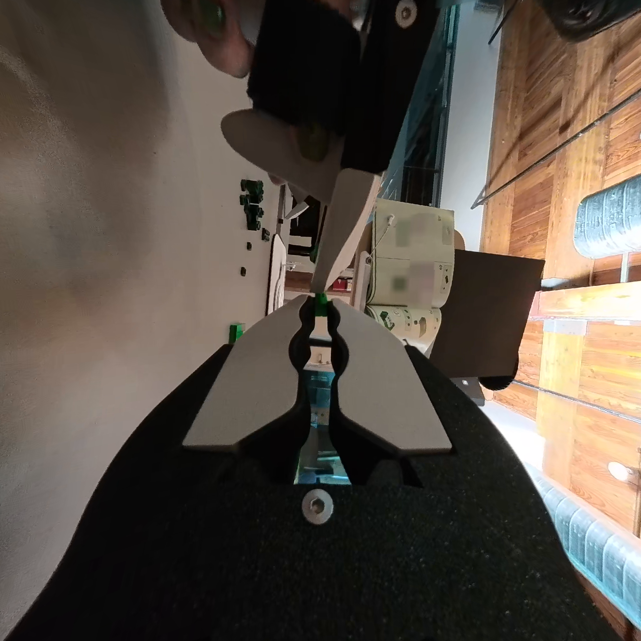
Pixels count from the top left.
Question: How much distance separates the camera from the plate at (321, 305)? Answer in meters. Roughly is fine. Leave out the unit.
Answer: 0.13

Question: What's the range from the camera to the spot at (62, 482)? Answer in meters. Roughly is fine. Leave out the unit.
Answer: 0.09

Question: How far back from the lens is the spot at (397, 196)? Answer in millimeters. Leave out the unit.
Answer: 4234

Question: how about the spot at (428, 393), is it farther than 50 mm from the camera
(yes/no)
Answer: Yes

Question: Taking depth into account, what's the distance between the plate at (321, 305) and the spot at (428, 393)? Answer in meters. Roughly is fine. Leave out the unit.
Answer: 0.07

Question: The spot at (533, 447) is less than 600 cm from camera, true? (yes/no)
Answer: Yes

